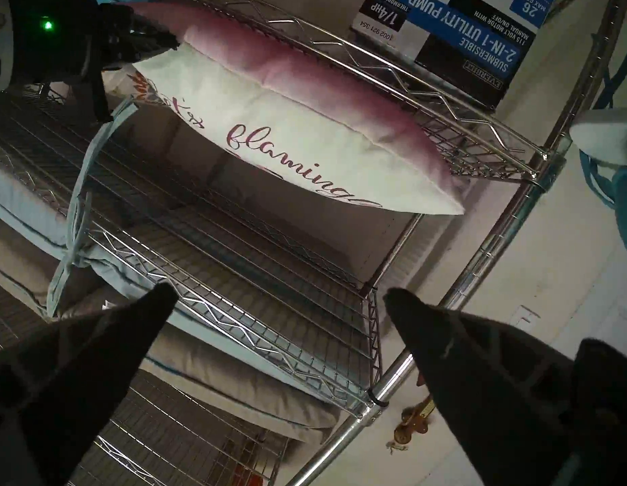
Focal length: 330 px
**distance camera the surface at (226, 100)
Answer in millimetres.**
346

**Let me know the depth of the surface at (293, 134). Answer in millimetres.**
369

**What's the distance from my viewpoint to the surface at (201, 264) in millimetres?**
544

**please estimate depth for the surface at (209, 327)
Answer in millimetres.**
498

